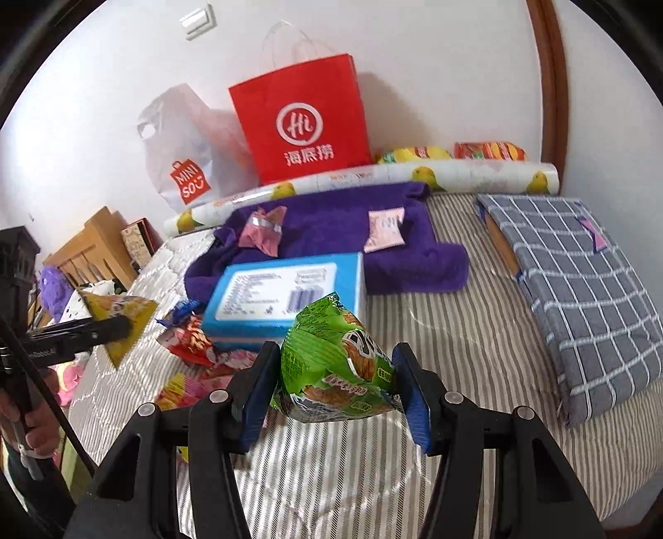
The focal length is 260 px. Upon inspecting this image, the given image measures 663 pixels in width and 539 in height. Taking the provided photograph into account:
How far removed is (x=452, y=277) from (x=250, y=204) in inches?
14.91

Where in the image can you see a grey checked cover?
(580, 282)

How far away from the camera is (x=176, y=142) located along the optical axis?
380mm

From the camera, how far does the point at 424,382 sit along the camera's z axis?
84 mm

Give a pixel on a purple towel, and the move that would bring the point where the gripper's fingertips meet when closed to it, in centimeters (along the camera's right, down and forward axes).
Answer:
(340, 232), offset (0.4, -11.1, 25.1)

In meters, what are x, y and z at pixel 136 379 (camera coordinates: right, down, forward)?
(-0.277, 0.134, 0.252)

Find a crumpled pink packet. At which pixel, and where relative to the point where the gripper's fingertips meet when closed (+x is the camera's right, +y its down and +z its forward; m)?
[263,232], offset (-0.106, -0.108, 0.223)

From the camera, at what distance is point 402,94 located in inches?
17.04

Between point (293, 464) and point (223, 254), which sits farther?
point (223, 254)

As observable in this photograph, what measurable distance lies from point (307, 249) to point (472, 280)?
0.747 feet

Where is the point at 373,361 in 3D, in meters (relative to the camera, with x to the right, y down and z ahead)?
(0.015, 0.032, 0.100)

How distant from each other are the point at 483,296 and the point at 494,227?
120mm

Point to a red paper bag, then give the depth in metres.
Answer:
(303, 120), 0.390 metres

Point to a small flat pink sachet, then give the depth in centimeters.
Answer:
[385,230], 33.0 centimeters

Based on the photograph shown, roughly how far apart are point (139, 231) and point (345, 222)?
0.790m

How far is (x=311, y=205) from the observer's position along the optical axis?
0.431 m

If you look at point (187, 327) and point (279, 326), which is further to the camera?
point (187, 327)

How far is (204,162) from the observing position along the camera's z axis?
0.428 metres

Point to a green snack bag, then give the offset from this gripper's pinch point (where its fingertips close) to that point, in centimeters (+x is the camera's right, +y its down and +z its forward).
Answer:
(336, 365), offset (-0.1, -0.6, -3.9)

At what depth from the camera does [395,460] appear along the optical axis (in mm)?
158

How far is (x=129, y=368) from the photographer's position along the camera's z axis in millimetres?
267

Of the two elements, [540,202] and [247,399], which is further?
[540,202]

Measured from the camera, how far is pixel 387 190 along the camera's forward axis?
40.0cm
